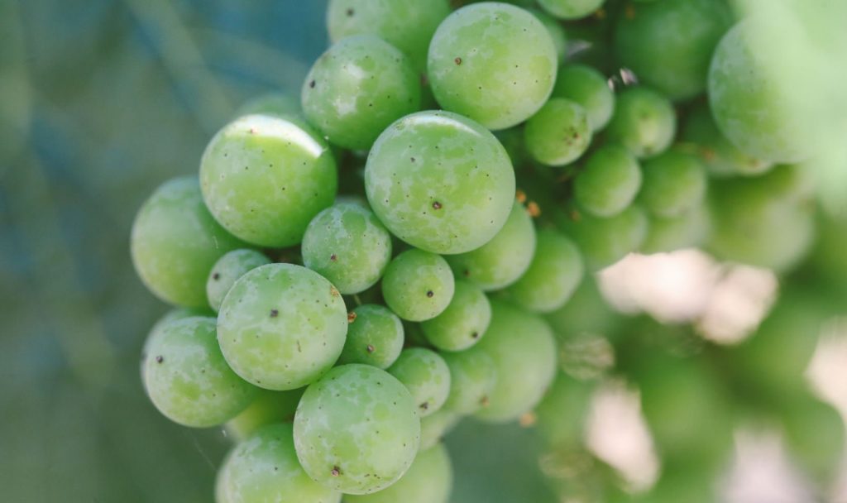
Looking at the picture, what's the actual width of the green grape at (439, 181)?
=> About 1.4 cm across.
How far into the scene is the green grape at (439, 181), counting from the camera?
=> Estimated at 10.5 cm.
